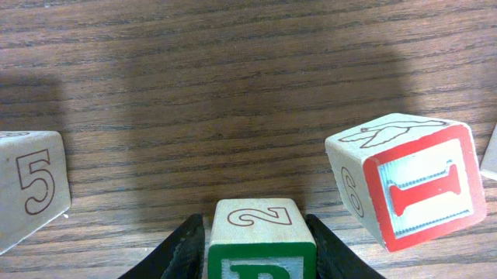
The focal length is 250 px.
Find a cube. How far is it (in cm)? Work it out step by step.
Position in the image: (262, 244)
Opposite edges: (210, 238), (313, 238)
Size in the image = 313 − 210 = 103 px
Physical size ≈ 2.8 cm
Depth = focal length × physical size ÷ size in the image = 250 × 2.8 ÷ 103 = 6.8 cm
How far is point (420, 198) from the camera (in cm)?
6.6
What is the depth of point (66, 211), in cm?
9.4
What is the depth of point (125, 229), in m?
0.10
